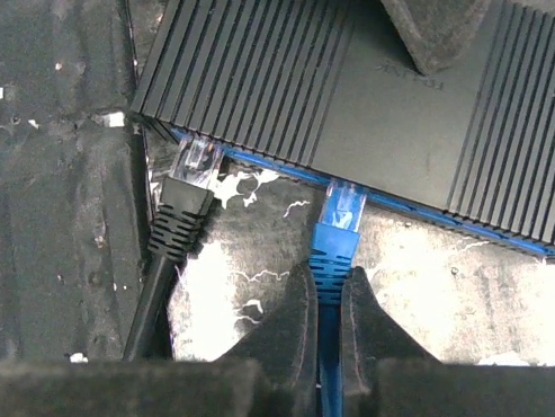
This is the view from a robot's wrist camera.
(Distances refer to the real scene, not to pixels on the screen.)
As the crow flies, the point at (429,98) to the point at (483,318) is 7.3 centimeters.
The photo places the point at (298,74) at a depth of 13.3 centimeters.
The distance from the camera to the point at (338,76) is 13.3 centimeters.
A string stretched from the point at (217,135) to the point at (338,76) would measure 3.6 centimeters.
Seen from the camera, the point at (217,135) lies at a depth of 13.4 centimeters.
In terms of distance to the camera, between the point at (429,98) and the point at (552,8) the larger belongs to the point at (552,8).
Measured point to point, the point at (552,8) and the point at (546,363) are 12.0 centimeters apart.
